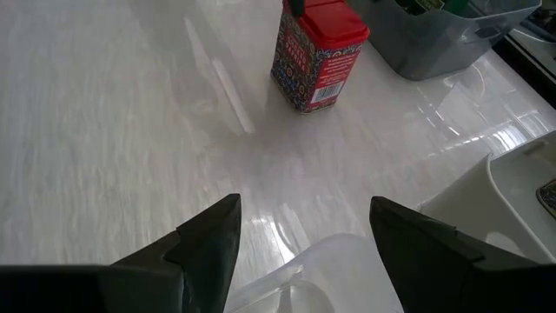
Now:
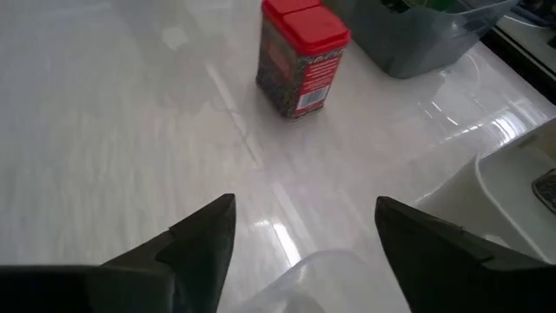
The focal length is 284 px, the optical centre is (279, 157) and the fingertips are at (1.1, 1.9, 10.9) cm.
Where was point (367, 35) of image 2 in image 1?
[380, 35]
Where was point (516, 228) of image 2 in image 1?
[527, 230]
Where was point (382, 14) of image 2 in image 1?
[398, 15]
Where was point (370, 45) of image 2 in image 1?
[384, 45]
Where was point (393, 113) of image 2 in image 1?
[403, 113]
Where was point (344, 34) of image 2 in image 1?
[363, 31]
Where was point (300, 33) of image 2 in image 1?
[320, 27]
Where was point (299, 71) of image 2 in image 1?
[316, 65]
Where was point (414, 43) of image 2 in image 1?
[428, 46]
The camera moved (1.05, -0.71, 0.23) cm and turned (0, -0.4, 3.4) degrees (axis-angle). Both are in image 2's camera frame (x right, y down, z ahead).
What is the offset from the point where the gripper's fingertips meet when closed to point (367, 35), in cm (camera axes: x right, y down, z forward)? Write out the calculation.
Match in image 1: (380, 35)
Lens distortion: small
With the camera's turn undone = (380, 35) rotated by (0, 0.4, -3.4) degrees = (375, 29)
Disparity in x = 375 − 367 = 8 px, too small to triangulate
Depth by eye ≈ 31.2 cm
Right of the camera ≈ 9.7 cm
Down from the camera ≈ -13.6 cm
From the fingertips = (right, down, depth) − fingertips = (9.7, -13.6, 31.2) − (1.1, 1.9, 10.9) = (8.6, -15.5, 20.3) cm
Between the fingers? no
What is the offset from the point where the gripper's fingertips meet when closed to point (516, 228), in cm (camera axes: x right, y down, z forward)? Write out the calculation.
Match in image 1: (527, 230)
Lens distortion: small
With the camera's turn undone = (527, 230) rotated by (0, 0.4, -3.4) degrees = (534, 215)
Disparity in x = 534 − 516 = 18 px
Pixels from centre = 534 − 279 = 255 px
Depth = (focal length × move right − pixels from centre × move ahead) ÷ disparity = (284 × 1.05 − 255 × 0.23) ÷ 18 = (298.2 − 58.65) ÷ 18 = 239.55 ÷ 18 = 13.3 cm
Right of the camera ≈ 11.3 cm
Down from the camera ≈ 3.4 cm
From the fingertips = (right, down, depth) − fingertips = (11.3, 3.4, 13.3) − (1.1, 1.9, 10.9) = (10.2, 1.5, 2.4) cm
Between the fingers? no
